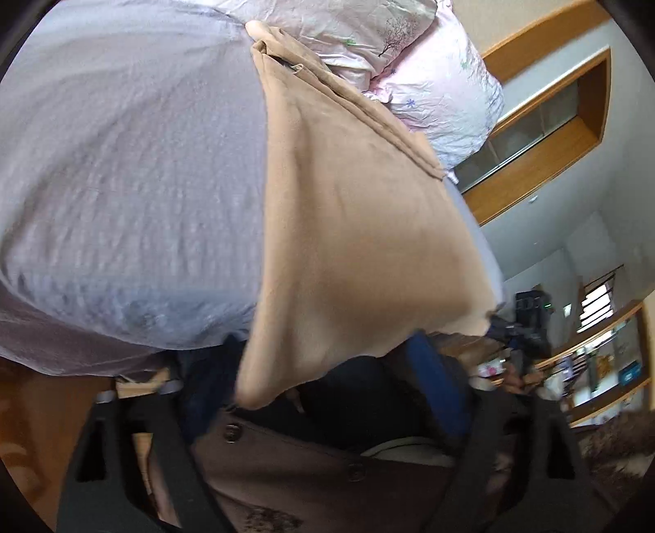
For this image, determine the depth of the tan fleece garment at pixel column 351, row 229. Answer in millimetres. A rough figure will do.
134

How far back from the point at column 232, row 174 is the point at column 319, row 116 along the optical axis? Answer in millimetres. A rough figure will do.
89

Estimate the camera's range to the point at column 257, row 132. Answer in millimetres. A rough figure will do.
125

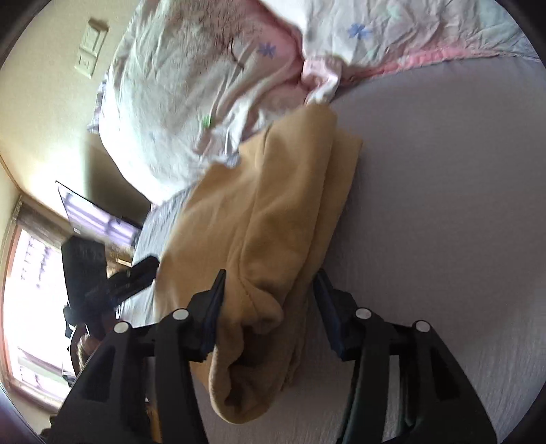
For this image, determine the depth of the garment at pixel column 273, row 211. Answer in millimetres. A rough figure will do.
119

Estimate the camera's range to the point at column 257, row 302. Answer in millimetres. A rough figure will do.
96

